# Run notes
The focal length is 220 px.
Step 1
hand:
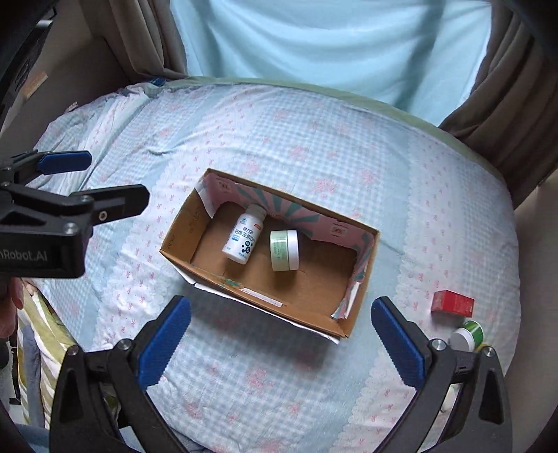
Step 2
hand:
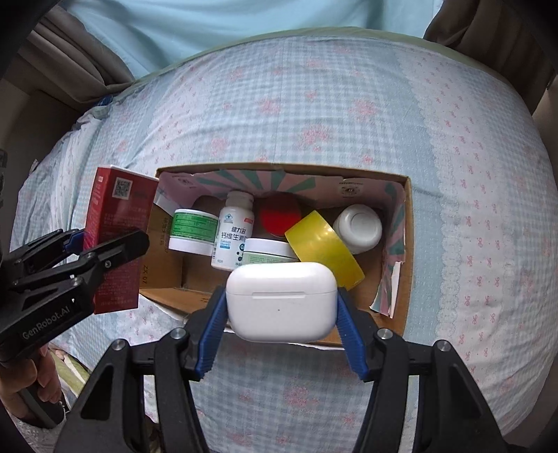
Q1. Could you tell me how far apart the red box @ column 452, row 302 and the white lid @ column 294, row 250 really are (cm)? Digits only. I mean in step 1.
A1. 33.6

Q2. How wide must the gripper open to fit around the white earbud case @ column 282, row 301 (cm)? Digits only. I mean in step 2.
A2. 5.3

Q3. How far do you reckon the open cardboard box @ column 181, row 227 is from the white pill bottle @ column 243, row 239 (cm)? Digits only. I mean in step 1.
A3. 11.1

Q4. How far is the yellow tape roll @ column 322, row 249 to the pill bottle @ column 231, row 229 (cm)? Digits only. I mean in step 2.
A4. 12.5

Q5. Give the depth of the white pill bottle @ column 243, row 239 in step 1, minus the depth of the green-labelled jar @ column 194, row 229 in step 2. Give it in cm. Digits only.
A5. 10.3

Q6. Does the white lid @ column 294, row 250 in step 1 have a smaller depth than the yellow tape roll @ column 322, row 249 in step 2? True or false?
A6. false

